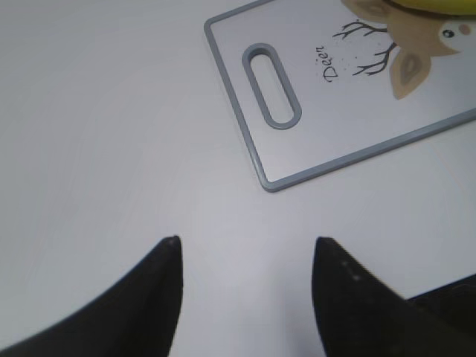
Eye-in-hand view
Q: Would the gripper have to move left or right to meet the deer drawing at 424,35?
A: Right
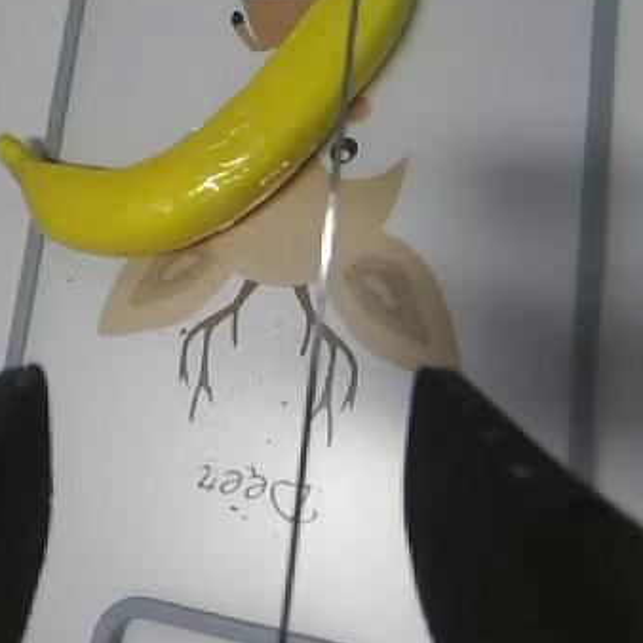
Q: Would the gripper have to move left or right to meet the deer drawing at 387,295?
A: Right
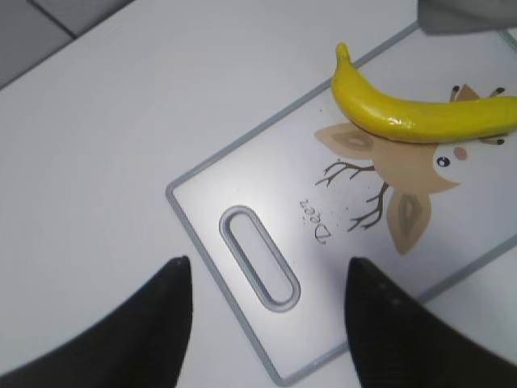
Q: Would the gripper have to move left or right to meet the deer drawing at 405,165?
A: Right
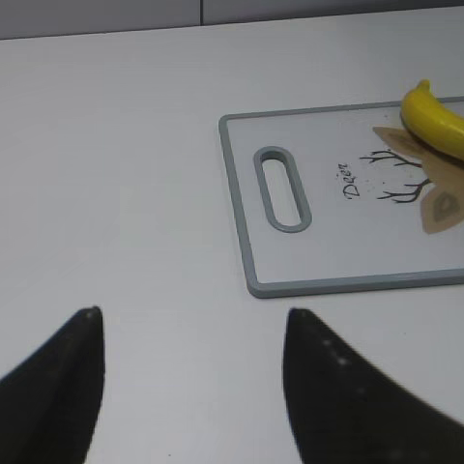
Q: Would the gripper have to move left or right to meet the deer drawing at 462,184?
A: Right
